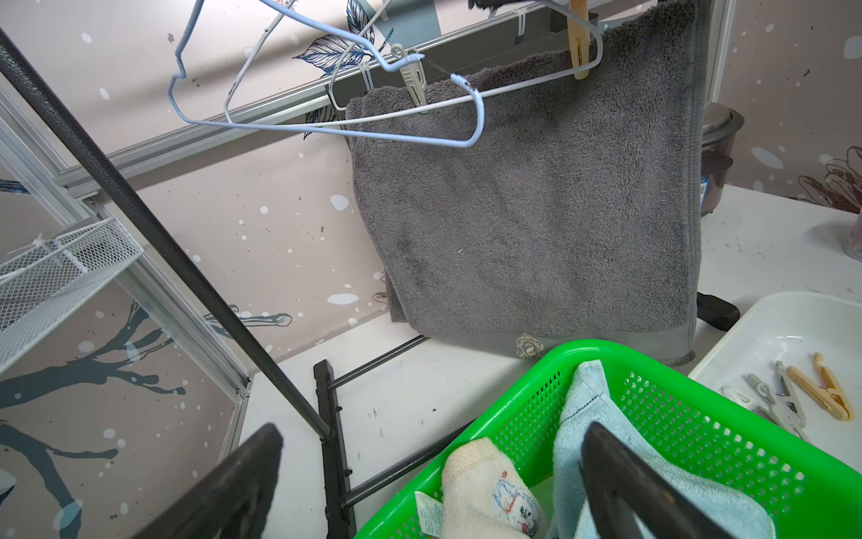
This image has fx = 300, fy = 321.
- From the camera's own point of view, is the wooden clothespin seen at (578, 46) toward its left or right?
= right
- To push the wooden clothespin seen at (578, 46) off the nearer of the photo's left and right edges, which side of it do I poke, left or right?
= left
